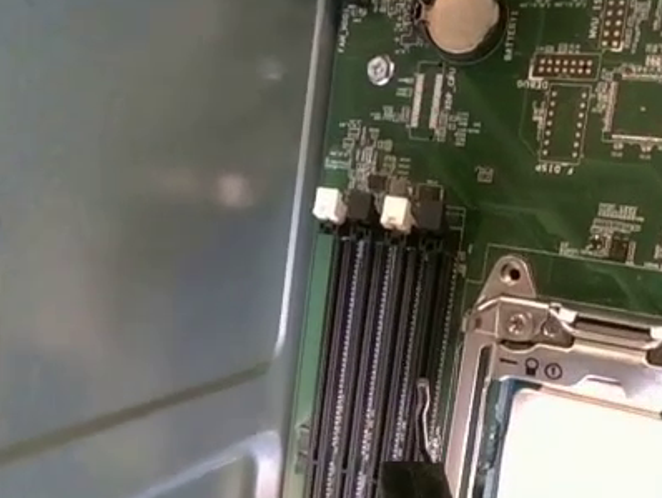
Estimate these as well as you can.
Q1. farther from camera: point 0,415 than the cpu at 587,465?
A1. No.

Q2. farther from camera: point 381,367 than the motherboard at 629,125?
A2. Yes.

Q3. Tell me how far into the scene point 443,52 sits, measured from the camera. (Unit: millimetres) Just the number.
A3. 178

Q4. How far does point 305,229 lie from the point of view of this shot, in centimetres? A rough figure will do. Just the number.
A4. 20

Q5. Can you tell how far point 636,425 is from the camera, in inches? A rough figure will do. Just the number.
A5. 6

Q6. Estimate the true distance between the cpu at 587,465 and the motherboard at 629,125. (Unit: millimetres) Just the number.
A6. 85

